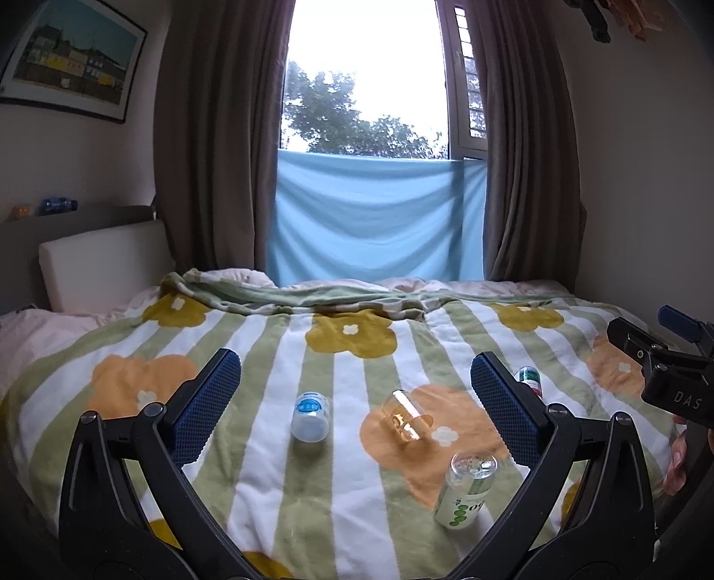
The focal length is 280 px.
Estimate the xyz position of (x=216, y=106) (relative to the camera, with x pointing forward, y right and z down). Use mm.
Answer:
(869, -579, -697)

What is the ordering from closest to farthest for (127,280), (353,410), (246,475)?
(246,475)
(353,410)
(127,280)

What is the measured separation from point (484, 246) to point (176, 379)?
1.357 m

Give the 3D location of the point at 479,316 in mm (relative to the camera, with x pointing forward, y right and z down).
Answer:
(787, 377, 127)

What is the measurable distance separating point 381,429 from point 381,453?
0.056 meters

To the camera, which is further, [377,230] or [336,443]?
[377,230]

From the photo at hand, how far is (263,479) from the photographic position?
1.044 ft

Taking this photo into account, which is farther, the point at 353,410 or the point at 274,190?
the point at 274,190

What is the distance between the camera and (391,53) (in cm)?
103.8

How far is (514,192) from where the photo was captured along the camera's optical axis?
1.082 meters

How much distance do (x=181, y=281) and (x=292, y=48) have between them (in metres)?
1.189

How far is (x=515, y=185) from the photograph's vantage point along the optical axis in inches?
42.14

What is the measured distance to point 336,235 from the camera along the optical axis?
1.255 metres

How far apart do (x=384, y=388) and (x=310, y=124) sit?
3.776ft

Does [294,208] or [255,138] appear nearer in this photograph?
[255,138]

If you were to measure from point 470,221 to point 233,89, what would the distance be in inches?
50.42

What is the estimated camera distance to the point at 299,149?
1.170 meters

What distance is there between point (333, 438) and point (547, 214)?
4.570 ft

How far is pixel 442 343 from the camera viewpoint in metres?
0.706

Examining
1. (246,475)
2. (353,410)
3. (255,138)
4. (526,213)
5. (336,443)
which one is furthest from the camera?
(526,213)

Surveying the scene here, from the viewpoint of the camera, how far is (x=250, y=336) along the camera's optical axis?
0.701 m

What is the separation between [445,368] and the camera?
2.024 ft

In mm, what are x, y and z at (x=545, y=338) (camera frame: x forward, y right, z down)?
(652, 551, 182)
